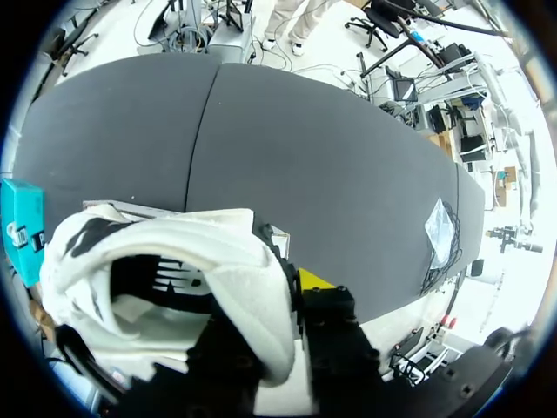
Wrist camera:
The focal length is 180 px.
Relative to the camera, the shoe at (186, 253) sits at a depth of 6.6 centimetres.
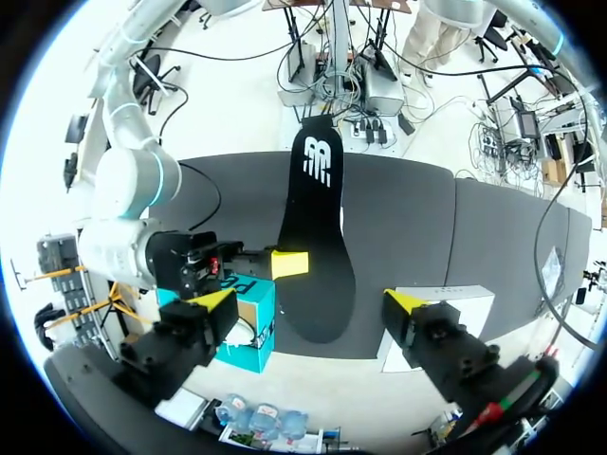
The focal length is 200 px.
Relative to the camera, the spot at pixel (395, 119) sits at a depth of 112.0 centimetres.
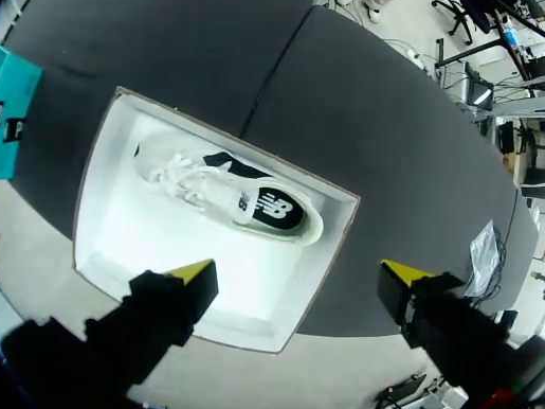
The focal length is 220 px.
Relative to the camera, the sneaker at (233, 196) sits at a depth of 28.1 centimetres.
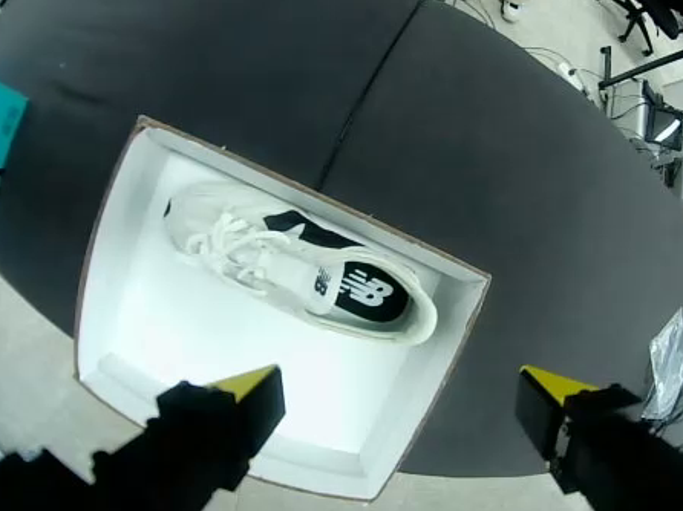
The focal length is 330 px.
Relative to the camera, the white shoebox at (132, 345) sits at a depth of 34.8 centimetres.
